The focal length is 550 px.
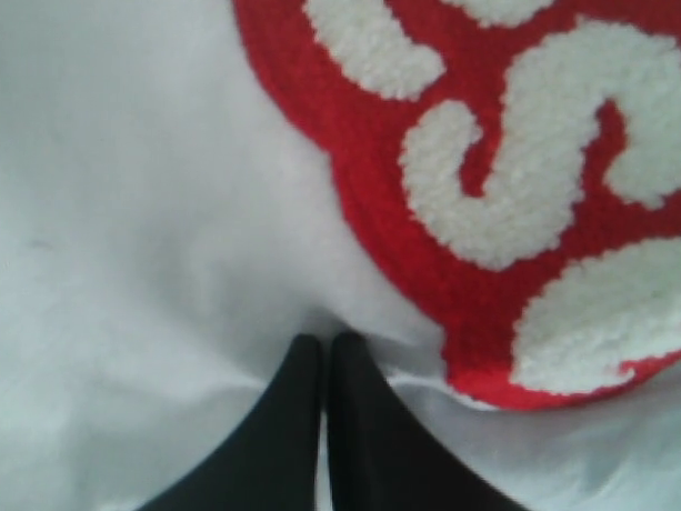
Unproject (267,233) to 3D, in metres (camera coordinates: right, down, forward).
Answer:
(-0.014, -0.004, 0.108)

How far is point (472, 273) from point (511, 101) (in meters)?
0.031

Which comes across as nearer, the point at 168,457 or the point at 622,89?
the point at 622,89

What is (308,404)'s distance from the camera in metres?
0.088

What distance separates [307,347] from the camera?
10.9 cm

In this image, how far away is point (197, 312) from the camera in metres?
0.116

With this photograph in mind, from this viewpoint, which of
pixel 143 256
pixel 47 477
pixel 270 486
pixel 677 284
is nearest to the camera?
pixel 270 486

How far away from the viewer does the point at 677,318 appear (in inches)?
3.46

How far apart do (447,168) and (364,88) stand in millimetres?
20

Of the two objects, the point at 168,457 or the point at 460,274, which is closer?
the point at 460,274

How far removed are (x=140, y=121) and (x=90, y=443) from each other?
8.0 cm

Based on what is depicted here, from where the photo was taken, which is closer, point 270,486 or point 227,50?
point 270,486

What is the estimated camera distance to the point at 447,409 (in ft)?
0.394

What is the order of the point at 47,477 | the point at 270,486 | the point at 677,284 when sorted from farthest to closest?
the point at 47,477, the point at 677,284, the point at 270,486

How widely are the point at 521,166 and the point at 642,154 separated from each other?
0.060 feet

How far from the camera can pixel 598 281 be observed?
0.093 metres

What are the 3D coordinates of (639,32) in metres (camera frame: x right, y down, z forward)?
(0.045, -0.034, 0.082)

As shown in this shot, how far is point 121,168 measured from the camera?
0.105 m

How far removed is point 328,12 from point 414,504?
7.4cm

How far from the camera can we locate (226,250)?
11.0 centimetres

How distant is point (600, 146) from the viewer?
89 mm

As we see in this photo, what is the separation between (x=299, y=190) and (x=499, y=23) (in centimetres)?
4.5

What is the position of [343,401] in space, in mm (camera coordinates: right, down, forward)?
(1, 24, 93)
